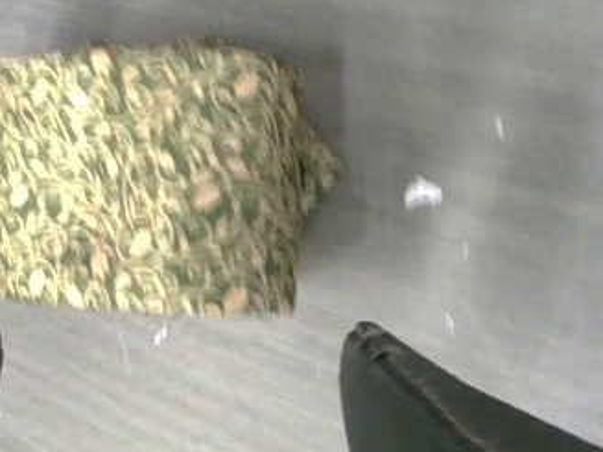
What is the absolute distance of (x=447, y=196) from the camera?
0.227 meters

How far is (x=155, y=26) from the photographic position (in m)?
0.256

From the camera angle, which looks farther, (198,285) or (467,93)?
(467,93)

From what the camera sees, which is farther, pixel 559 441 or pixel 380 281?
pixel 380 281

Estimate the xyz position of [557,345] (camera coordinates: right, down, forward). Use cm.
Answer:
(6.6, 3.2, 22.2)

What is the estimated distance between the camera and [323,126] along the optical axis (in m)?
0.238

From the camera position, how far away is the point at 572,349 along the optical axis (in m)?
0.220

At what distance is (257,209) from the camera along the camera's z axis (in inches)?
7.74

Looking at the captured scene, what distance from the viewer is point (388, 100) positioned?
22.9 cm

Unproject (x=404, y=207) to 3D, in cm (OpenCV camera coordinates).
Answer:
(2.8, -0.5, 23.2)

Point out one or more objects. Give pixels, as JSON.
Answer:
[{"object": "rolled olive-gold tie", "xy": [137, 179]}]

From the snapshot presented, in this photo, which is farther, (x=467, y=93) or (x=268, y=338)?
(x=268, y=338)

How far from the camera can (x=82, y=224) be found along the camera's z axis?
8.06 inches

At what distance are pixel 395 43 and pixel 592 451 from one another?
6.04 inches

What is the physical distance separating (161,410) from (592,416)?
14.1 centimetres

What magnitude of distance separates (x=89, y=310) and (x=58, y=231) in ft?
0.286

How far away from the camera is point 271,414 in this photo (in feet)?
0.862

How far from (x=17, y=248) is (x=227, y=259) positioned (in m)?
0.064
